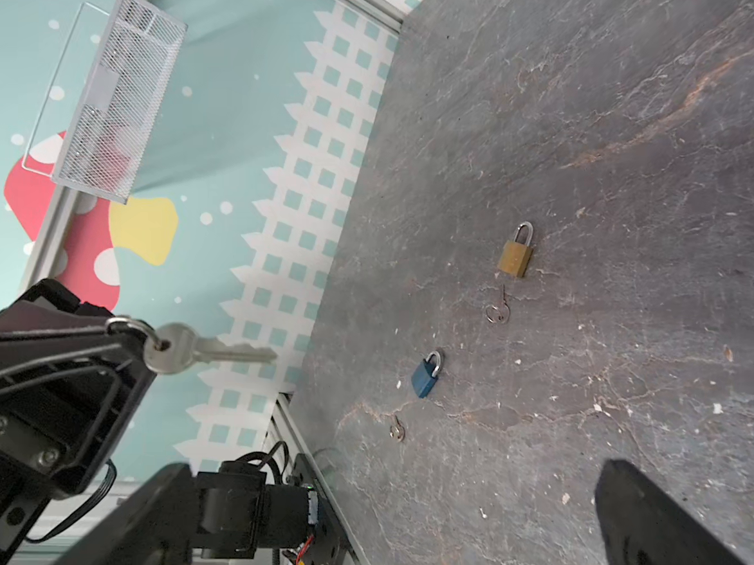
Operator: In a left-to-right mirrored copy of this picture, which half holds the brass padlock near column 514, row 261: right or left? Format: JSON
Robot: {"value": "left"}
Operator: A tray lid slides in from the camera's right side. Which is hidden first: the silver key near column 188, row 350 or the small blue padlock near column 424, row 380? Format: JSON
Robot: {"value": "the small blue padlock"}
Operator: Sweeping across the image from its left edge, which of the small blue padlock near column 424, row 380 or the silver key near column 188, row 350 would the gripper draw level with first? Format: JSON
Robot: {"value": "the silver key"}
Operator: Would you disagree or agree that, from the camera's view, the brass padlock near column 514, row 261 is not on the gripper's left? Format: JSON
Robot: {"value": "agree"}
